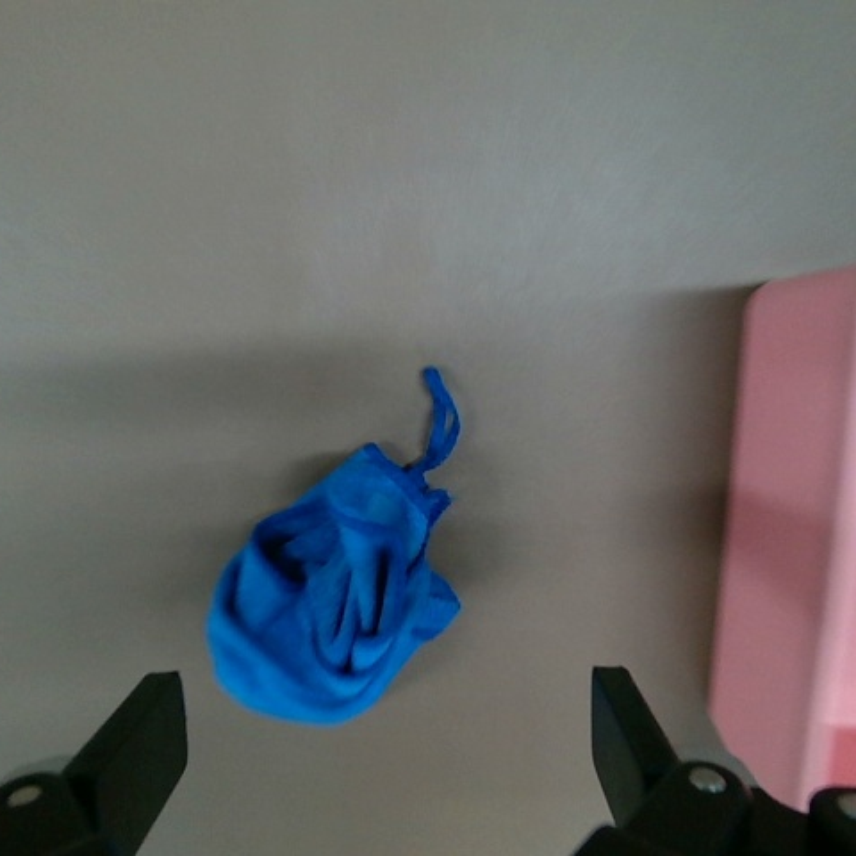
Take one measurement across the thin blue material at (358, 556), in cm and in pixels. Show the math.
Real size ~ 7.8 cm
Opposite edges: (302, 500), (436, 634)
Size in the image = sqrt((436 - 302)**2 + (634 - 500)**2) = 190 px
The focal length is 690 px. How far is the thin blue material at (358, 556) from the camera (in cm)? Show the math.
Depth = focal length * real size / size in the image = 690 * 7.8 / 190 = 28.3 cm
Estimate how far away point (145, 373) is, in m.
0.289
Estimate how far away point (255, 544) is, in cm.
27.3
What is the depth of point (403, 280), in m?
0.282
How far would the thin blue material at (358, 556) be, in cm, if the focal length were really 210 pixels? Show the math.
Depth = focal length * real size / size in the image = 210 * 7.8 / 190 = 8.6 cm
